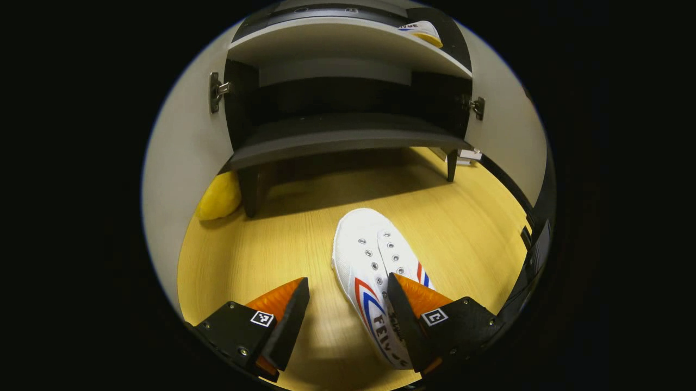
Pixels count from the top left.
* **the wooden floor at pixel [462, 228] z-depth:** 9.8 in
* **farther one between point [476, 288] and point [273, 308]:** Point [476, 288]
* **nearer item, point [407, 84] vs point [399, 315]:** Point [399, 315]
* **nearer of point [242, 171] and point [286, 316]:** Point [286, 316]
